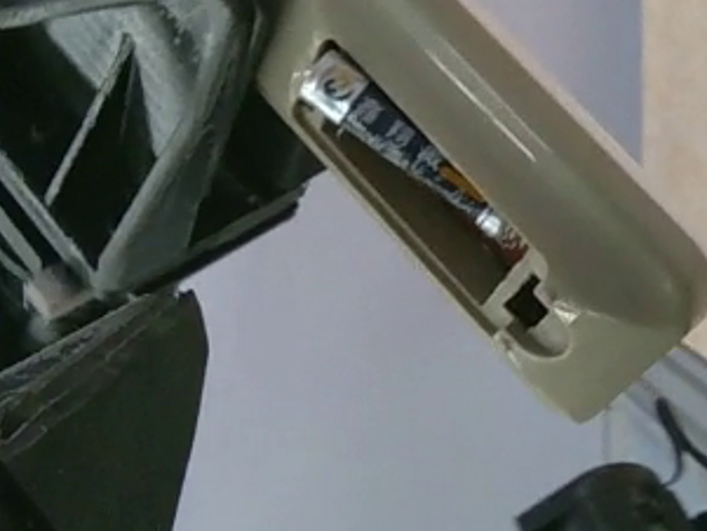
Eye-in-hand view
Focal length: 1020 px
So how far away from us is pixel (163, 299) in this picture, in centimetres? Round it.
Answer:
I'd estimate 14 cm.
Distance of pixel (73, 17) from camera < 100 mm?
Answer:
no
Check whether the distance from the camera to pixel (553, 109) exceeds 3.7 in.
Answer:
yes
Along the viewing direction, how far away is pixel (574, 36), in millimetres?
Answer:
Roughly 716 mm from the viewpoint.
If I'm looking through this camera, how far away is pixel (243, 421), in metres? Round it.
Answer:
0.76 m.
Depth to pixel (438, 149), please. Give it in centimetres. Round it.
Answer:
Roughly 17 cm.
